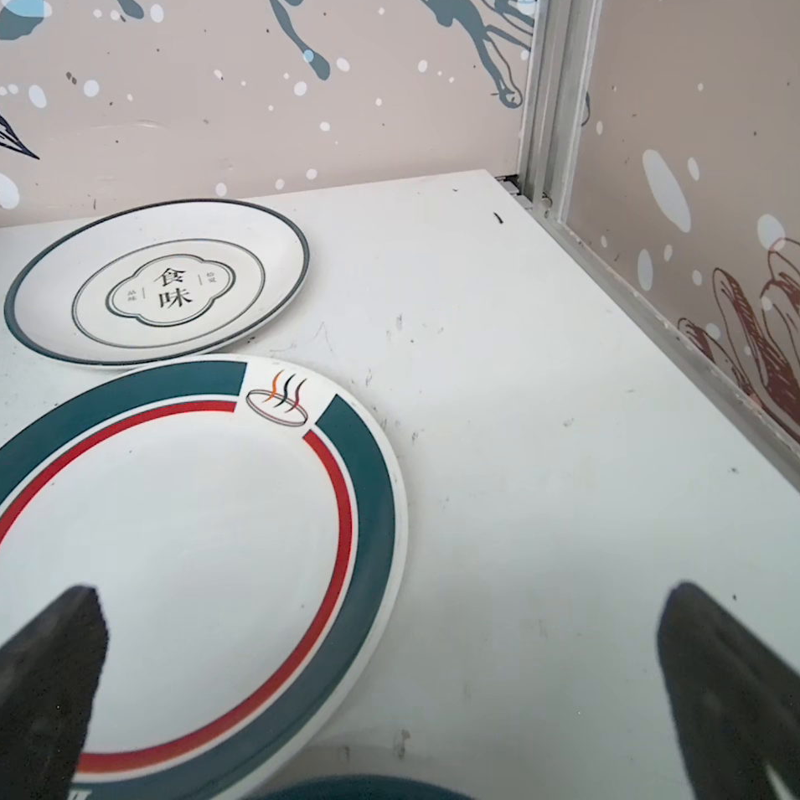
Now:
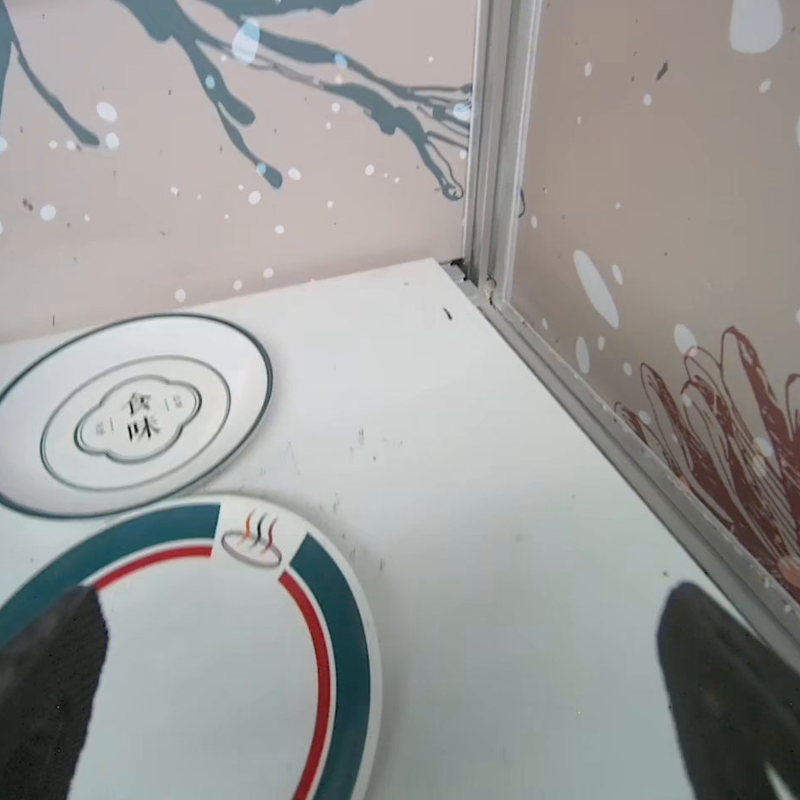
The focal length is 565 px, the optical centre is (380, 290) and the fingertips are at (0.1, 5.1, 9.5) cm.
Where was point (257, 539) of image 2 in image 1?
[283, 398]
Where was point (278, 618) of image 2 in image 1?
[300, 475]
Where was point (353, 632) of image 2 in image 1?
[381, 494]
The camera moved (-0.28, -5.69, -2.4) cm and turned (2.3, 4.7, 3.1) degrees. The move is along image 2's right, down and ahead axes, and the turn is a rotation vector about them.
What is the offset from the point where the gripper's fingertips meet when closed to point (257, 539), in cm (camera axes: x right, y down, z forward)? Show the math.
In image 1: (283, 398)
Lens distortion: small, but non-square pixels can throw off triangulation
Depth ≈ 29.7 cm
Right of the camera ≈ -6.5 cm
Down from the camera ≈ 12.2 cm
From the fingertips = (right, down, depth) − fingertips = (-6.5, 12.2, 29.7) − (0.1, 5.1, 9.5) = (-6.6, 7.1, 20.2) cm
Between the fingers? no
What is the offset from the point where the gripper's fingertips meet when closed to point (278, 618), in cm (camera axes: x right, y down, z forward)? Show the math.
In image 1: (300, 475)
Lens distortion: small, but non-square pixels can throw off triangulation
Depth ≈ 27.4 cm
Right of the camera ≈ -4.9 cm
Down from the camera ≈ 14.9 cm
From the fingertips = (right, down, depth) − fingertips = (-4.9, 14.9, 27.4) − (0.1, 5.1, 9.5) = (-5.0, 9.8, 17.9) cm
Between the fingers? no
